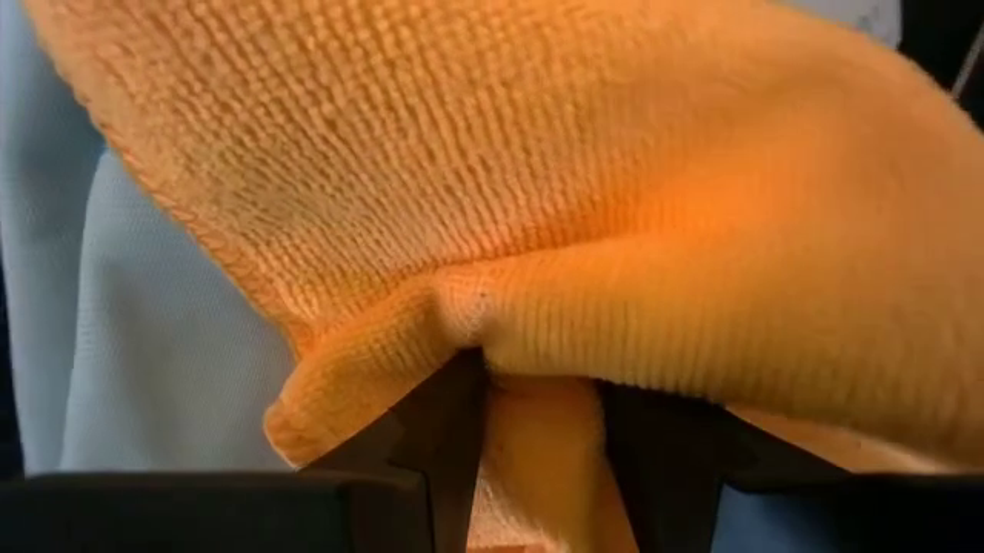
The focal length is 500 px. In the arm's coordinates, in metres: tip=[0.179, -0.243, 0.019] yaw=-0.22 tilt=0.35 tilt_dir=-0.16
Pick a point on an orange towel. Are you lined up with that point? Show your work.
Orange towel: at (460, 307)
Going straight down, the gripper lands at: (542, 368)
Error right in the picture ≈ -0.021 m
Error up in the picture ≈ 0.019 m
Picture right, in the arm's axes = (cos(yaw), sin(yaw)) = (cos(-0.22), sin(-0.22)) = (0.976, -0.218)
Picture up, in the arm's axes = (-sin(yaw), cos(yaw)) = (0.218, 0.976)
Move = error right × picture right + error up × picture up = -0.021 × (0.976, -0.218) + 0.019 × (0.218, 0.976) = (-0.016, 0.023) m
Target = tip + move = (0.179, -0.243) + (-0.016, 0.023) = (0.163, -0.220) m
Length of the move = √((-0.016)² + 0.023²) = 0.028 m
Lined up (within 0.02 m)? 0.028 ≥ 0.02, so no
